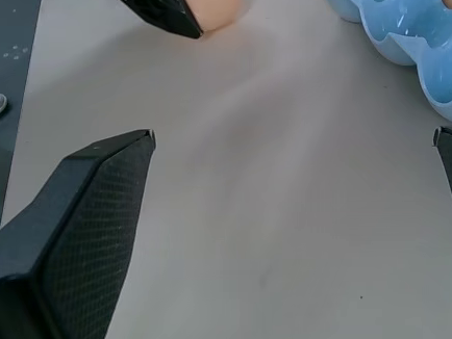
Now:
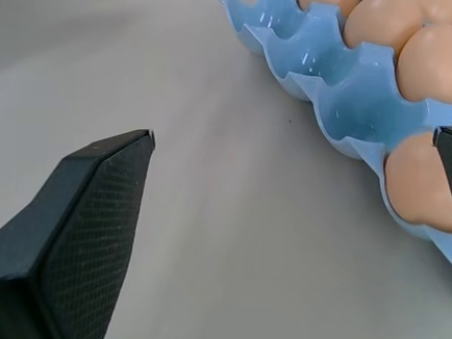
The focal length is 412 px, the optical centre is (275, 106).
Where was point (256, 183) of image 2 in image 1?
[356, 148]
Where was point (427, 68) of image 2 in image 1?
out of view
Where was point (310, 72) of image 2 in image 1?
[408, 34]
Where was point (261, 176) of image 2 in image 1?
[361, 141]
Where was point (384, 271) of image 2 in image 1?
out of view
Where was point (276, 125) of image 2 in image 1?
[373, 90]
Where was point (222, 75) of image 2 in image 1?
[313, 41]
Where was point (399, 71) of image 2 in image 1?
out of view
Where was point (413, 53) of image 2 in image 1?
out of view
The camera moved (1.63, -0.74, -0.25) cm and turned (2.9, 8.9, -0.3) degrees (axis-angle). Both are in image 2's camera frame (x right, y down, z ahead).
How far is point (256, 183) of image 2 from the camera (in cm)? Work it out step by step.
In image 1: (356, 148)
Lens distortion: small
Corrected for the turn = (356, 148) rotated by (-2.9, -8.9, 0.3) degrees = (291, 169)
Disparity in x = 291 - 256 = 35 px
Pixels from centre = 291 - 275 = 16 px
Depth = (focal length × move right - pixels from centre × move ahead) / disparity = (412 × 1.63 - 16 × (-0.25)) / 35 = (671.56 - (-4)) / 35 = 675.56 / 35 = 19.3 cm
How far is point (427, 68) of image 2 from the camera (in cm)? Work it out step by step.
In image 1: out of view, so can't triangulate
Depth ≈ 20.8 cm
